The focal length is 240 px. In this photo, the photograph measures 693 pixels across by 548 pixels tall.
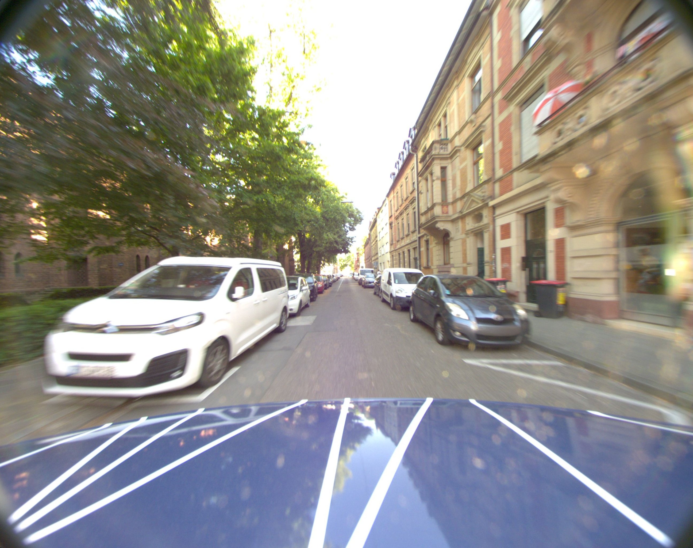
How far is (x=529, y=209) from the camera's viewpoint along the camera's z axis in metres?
8.13

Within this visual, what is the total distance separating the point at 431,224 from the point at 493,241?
15.9ft

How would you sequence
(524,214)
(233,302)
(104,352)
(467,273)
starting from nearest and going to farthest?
1. (104,352)
2. (233,302)
3. (524,214)
4. (467,273)

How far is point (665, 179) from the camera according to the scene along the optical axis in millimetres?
5118

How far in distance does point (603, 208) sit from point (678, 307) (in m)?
2.46

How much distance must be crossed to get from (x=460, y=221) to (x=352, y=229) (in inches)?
976

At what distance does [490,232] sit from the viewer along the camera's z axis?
10523 millimetres

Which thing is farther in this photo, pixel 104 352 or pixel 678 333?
pixel 678 333

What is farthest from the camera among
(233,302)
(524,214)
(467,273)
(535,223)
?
(467,273)

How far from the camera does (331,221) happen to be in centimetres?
2221

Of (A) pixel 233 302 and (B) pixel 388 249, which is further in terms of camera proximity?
(B) pixel 388 249

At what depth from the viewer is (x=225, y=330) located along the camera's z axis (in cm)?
381

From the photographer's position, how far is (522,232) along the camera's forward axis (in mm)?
8698

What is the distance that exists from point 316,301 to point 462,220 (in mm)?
9528

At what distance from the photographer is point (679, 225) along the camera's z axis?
464 centimetres

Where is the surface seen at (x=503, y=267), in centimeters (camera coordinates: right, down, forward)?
(615, -37, 962)

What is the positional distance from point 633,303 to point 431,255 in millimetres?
12621

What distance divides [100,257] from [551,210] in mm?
22443

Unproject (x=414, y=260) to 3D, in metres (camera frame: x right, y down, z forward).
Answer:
(6.22, -1.50, 22.92)

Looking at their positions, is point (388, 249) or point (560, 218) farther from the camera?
point (388, 249)

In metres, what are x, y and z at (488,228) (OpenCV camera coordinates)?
(6.08, -2.07, 10.50)

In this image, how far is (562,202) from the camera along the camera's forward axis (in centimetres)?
614

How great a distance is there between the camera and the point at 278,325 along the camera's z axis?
6374 mm
